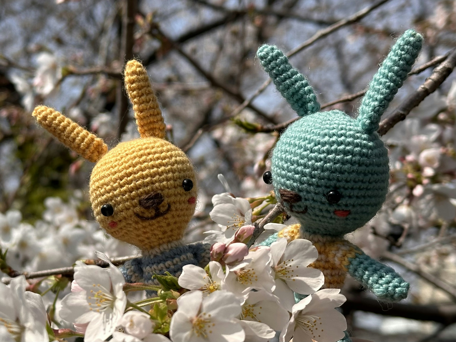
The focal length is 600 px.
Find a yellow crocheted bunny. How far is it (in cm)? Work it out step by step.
Pixel: (138, 178)
Endpoints: (125, 67), (180, 269)
Size in pixels = sqrt((180 - 125)^2 + (269 - 67)^2) = 209 px
Actual size: about 10.1 cm
Distance from the camera = focal length * actual size / size in pixels = 600 * 10.1 / 209 = 29.0 cm
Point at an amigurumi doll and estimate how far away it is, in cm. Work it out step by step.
Pixel: (337, 168)
Endpoints: (277, 48), (341, 287)
Size in pixels = sqrt((341 - 277)^2 + (287 - 48)^2) = 247 px
Actual size: about 11.4 cm
Distance from the camera = focal length * actual size / size in pixels = 600 * 11.4 / 247 = 27.7 cm
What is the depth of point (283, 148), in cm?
28.4
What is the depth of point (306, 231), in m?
0.293
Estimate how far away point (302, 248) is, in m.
0.274
